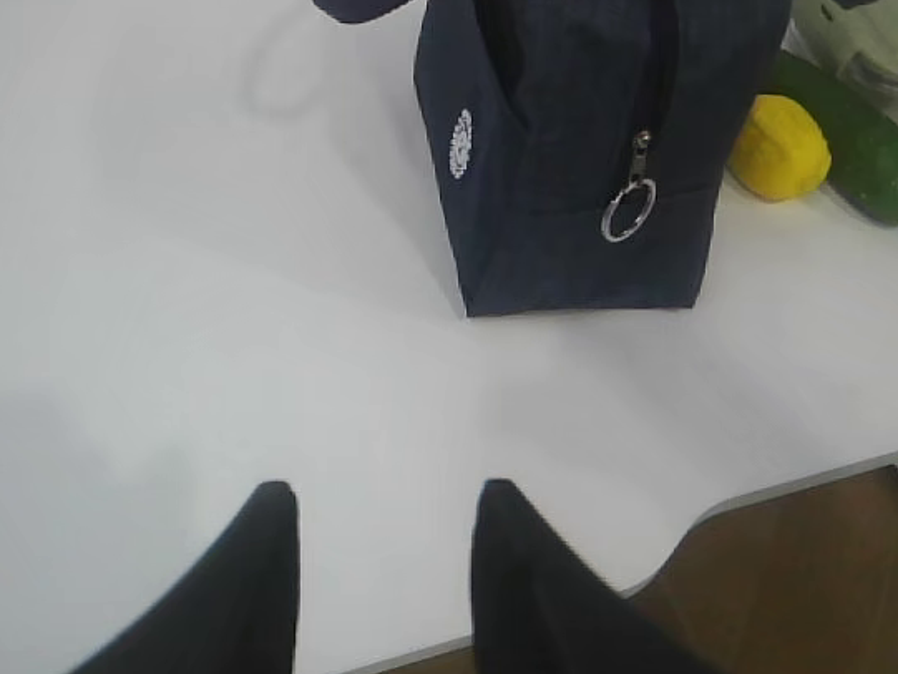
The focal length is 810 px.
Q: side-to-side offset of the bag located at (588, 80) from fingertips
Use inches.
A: 3.1 inches to the right to line up with the bag located at (588, 80).
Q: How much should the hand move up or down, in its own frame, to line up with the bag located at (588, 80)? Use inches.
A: The TCP, moving up or down in the gripper frame to center on the bag located at (588, 80), needs to go 2.0 inches up.
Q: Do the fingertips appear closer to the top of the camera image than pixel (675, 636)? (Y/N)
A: Y.
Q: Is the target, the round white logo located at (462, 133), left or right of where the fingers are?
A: That's right.
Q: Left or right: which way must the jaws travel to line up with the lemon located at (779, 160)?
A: Right, judging by the image.
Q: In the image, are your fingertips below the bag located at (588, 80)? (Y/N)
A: Y.
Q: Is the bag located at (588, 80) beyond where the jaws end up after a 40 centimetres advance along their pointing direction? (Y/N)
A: N
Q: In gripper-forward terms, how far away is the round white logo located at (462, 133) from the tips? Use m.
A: I'd say 0.318 metres.
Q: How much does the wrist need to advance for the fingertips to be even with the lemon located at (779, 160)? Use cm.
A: Roughly 36.4 centimetres.
